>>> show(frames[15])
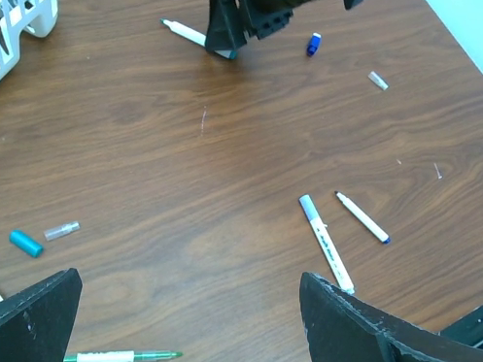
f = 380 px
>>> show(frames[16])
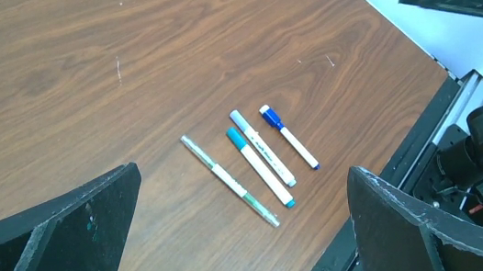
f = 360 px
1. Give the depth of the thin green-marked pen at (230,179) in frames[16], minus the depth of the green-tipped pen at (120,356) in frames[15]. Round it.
9 cm
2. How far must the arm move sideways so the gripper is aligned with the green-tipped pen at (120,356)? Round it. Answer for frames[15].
7 cm left
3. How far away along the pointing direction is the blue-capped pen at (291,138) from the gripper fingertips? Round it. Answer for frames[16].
about 22 cm
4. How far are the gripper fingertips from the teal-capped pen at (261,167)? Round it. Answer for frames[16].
about 30 cm
